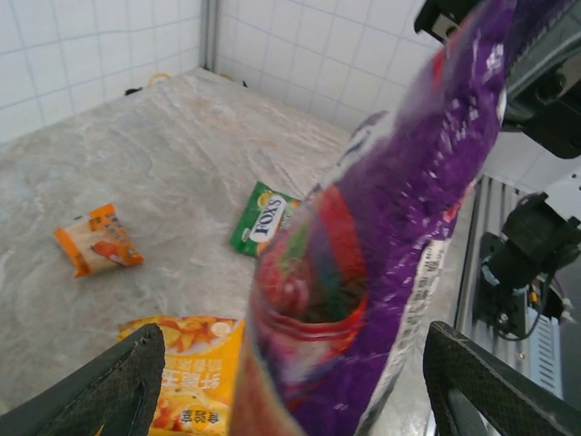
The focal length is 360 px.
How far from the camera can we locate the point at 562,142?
15.6cm

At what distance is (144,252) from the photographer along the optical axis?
1.493 feet

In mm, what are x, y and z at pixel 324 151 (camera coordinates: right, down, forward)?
(71, -138, 718)

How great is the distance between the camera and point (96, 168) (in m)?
0.548

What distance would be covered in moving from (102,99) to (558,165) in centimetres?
92.6

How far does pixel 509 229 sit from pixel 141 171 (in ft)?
1.813

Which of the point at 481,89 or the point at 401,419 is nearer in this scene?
the point at 481,89

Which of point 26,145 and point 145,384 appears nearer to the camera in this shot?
point 145,384

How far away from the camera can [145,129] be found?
65.0cm

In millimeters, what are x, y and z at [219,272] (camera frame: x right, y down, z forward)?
(-90, 68, 456)

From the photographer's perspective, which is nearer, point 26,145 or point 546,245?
point 546,245

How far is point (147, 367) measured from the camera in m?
0.086

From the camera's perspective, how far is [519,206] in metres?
0.478

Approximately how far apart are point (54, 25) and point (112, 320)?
49.1 cm

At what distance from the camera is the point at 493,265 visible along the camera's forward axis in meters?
0.528

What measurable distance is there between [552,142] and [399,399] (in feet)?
1.066

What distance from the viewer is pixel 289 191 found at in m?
0.605

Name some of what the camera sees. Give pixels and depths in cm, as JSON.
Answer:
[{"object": "small orange packet", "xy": [95, 250], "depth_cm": 41.4}]
